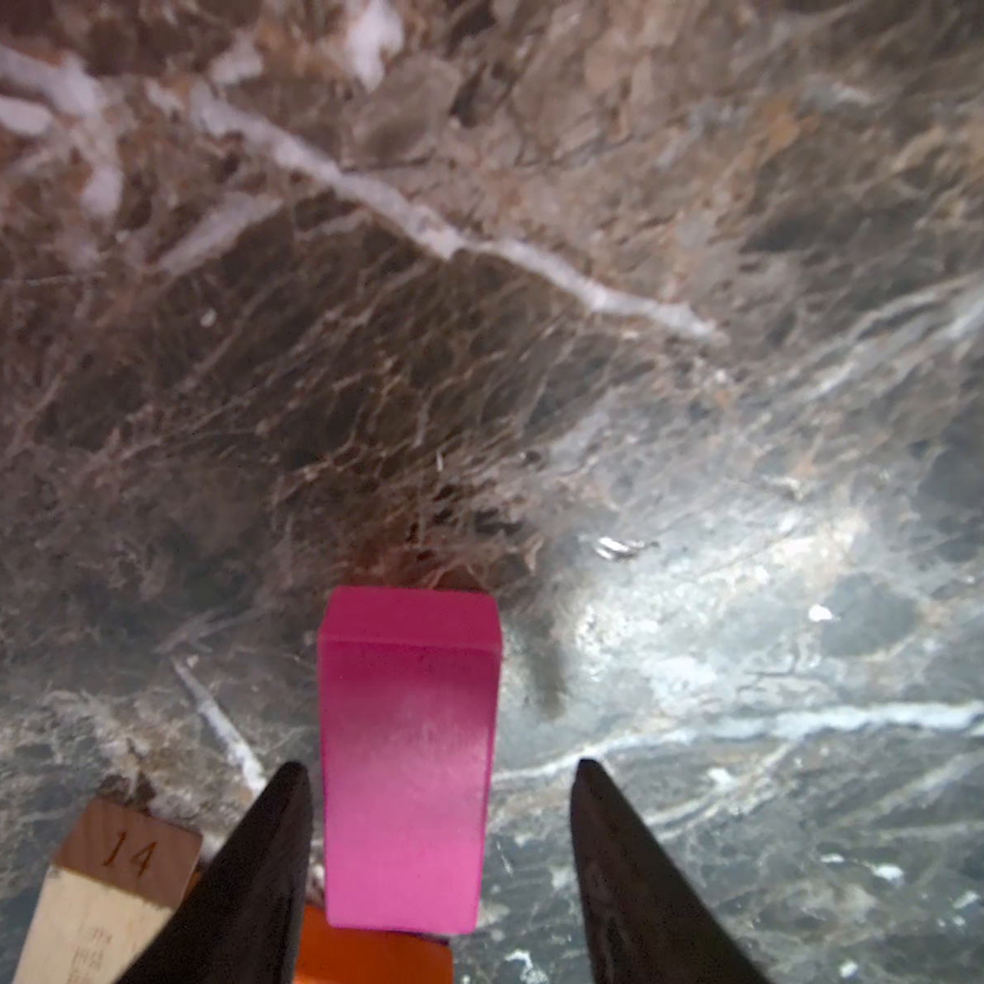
For my lab report, what is the width of the magenta building block @ x=407, y=647 in inches?
1.1 in.
Longest visible extent of the magenta building block @ x=407, y=647 in inches?
2.4 in.
How much distance lies between the orange block @ x=342, y=954 and the magenta building block @ x=407, y=647, point to point in inches?
3.1 in.
